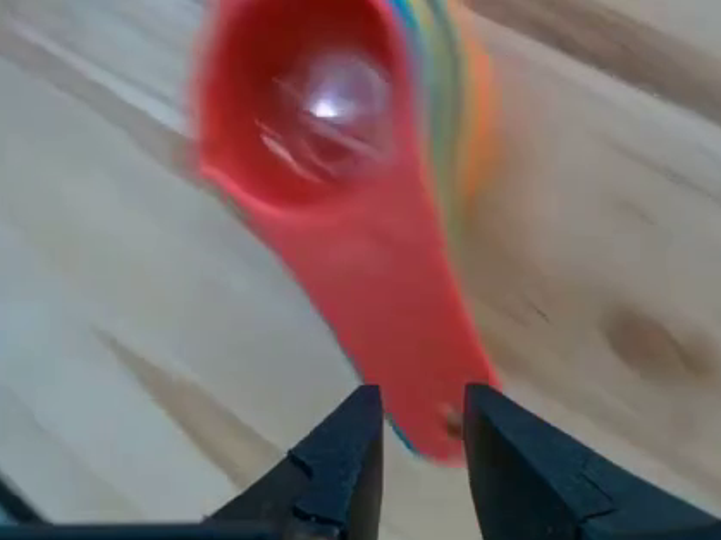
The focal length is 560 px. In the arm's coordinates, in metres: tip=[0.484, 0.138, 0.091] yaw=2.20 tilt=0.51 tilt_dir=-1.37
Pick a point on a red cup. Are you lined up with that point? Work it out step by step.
Red cup: pixel (329, 119)
Going straight down, the gripper lands at: (482, 369)
Gap right in the image: about -0.042 m
Gap up in the image: about 0.063 m
Image right, in the arm's axes = (cos(yaw), sin(yaw)) = (cos(2.20), sin(2.20)) = (-0.589, 0.808)
Image up, in the arm's axes = (-sin(yaw), cos(yaw)) = (-0.808, -0.589)
Move = gap right * image right + gap up * image up = -0.042 * (-0.589, 0.808) + 0.063 * (-0.808, -0.589) = (-0.026, -0.071) m
Goal = tip + move = (0.484, 0.138) + (-0.026, -0.071) = (0.458, 0.067) m
Distance to move = sqrt((-0.026)^2 + (-0.071)^2) = 0.076 m
Lined up (within 0.02 m)? 0.076 >= 0.02, so no
